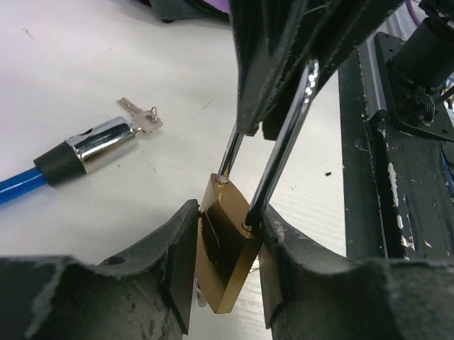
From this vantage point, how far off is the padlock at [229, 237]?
about 0.121 m
